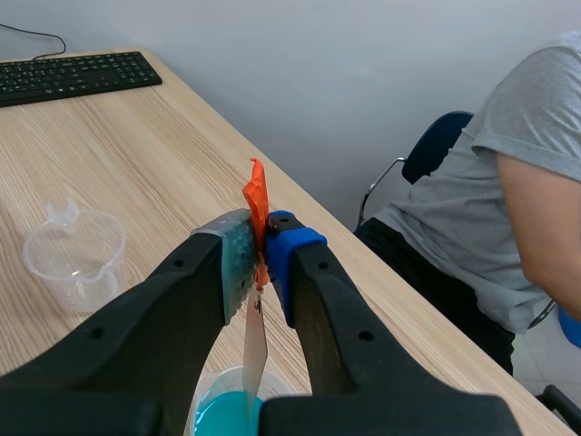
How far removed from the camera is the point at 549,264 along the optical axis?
0.56m

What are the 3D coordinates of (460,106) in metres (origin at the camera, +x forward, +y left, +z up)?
(0.916, -0.428, 0.283)

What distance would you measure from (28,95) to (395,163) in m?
0.82

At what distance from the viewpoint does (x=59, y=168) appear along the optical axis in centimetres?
53.0

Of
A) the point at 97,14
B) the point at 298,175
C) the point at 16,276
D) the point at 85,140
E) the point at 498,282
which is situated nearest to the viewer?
the point at 16,276

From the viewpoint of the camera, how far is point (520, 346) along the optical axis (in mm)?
1427

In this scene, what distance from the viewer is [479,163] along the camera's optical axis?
688 mm

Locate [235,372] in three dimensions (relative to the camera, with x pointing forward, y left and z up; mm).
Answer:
(324, 55, -144)

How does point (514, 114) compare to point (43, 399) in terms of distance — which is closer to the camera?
point (43, 399)

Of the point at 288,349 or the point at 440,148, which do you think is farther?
the point at 440,148

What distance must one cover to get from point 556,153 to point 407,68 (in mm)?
416

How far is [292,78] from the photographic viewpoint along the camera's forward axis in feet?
2.85

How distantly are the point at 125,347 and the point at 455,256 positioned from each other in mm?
751

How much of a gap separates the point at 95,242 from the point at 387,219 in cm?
60.7

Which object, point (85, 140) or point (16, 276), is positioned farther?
point (85, 140)

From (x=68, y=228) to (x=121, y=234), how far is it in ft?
0.22

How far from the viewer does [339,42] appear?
2.646 feet

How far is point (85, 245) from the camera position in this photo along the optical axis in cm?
44.5

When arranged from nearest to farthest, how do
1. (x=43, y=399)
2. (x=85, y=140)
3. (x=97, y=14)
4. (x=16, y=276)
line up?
(x=43, y=399), (x=16, y=276), (x=85, y=140), (x=97, y=14)

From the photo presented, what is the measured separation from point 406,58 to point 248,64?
373 millimetres

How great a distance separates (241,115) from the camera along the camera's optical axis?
37.10 inches

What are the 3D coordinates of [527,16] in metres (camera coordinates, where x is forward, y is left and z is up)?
(0.760, -0.502, 0.431)

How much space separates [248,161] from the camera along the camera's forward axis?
2.126 feet
